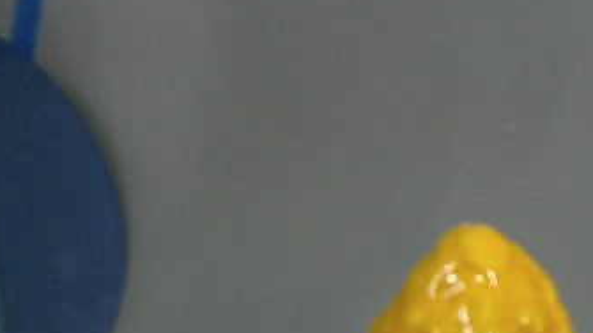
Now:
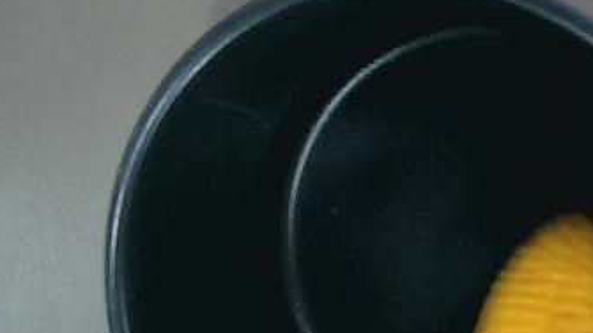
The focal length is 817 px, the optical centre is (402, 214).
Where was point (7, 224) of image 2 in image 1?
out of view
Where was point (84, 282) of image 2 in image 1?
out of view
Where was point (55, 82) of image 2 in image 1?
out of view
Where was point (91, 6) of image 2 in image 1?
out of view
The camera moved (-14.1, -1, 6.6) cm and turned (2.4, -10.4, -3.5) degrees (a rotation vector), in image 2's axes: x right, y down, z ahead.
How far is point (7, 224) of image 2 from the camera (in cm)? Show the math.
Same point in image 1: out of view, so can't triangulate
Estimated depth ≈ 35.3 cm
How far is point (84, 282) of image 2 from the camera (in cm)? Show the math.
Same point in image 1: out of view, so can't triangulate
Estimated depth ≈ 34.3 cm
